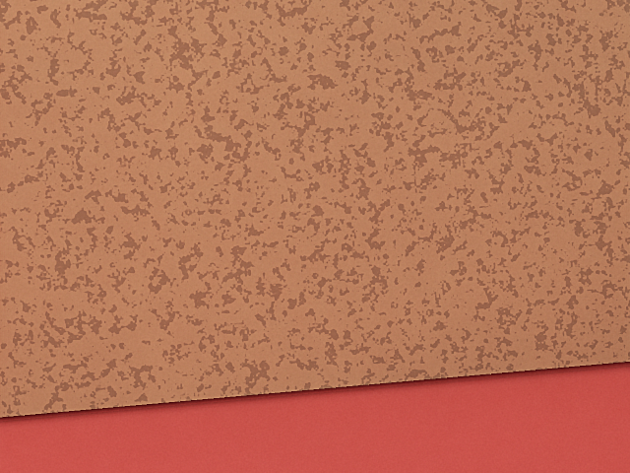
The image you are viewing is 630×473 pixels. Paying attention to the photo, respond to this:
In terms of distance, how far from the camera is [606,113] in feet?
0.93

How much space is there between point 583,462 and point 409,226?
0.07 meters

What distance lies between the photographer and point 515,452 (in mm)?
231

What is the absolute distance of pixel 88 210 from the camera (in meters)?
0.28

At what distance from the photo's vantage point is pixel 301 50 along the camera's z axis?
276 mm

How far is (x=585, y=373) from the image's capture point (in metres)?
0.29

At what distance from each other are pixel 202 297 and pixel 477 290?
5.8 centimetres

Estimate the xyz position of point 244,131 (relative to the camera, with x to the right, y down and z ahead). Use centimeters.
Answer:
(-1.4, -2.1, 27.7)

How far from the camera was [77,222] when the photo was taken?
275mm

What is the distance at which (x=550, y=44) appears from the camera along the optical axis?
0.923 feet

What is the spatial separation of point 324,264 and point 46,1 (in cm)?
7.7

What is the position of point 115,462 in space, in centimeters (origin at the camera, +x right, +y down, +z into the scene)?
(-3.6, 4.0, 24.2)

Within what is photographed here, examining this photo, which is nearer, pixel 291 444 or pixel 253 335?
pixel 291 444

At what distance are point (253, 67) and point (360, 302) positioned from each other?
0.175ft

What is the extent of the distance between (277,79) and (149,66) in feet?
0.09

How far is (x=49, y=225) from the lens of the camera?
27.4 cm

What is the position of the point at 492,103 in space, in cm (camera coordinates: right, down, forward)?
(3.7, -2.7, 28.1)

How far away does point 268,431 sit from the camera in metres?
0.26

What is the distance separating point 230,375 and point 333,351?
22 millimetres
